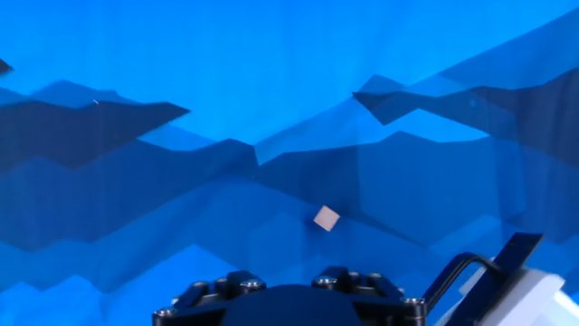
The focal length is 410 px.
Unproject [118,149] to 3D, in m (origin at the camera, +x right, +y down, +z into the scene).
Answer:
(-0.193, -0.021, 0.454)

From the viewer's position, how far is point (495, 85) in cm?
43.4

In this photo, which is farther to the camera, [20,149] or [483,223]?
[20,149]

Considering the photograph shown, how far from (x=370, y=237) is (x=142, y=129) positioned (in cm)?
27.5

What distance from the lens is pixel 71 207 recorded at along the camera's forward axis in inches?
17.85

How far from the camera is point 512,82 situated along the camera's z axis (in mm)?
433

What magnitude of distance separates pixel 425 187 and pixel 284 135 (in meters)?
0.16

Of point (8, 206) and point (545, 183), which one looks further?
point (8, 206)

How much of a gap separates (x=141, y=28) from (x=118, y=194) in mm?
186

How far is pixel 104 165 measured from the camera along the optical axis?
0.45 m

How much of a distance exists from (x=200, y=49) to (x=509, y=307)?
0.38 metres

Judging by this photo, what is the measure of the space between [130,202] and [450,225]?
345 mm

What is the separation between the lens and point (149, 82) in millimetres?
455

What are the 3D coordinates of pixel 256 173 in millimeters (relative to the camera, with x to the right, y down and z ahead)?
(-40, 5, 444)

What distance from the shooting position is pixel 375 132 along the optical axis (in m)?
0.44

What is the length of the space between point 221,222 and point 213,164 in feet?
0.21

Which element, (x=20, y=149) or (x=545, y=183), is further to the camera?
(x=20, y=149)

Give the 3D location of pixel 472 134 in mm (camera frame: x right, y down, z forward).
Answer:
(190, -36, 433)

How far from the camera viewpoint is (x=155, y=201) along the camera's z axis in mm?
449

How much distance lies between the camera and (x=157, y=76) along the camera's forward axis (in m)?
0.45

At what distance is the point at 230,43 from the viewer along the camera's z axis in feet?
1.48
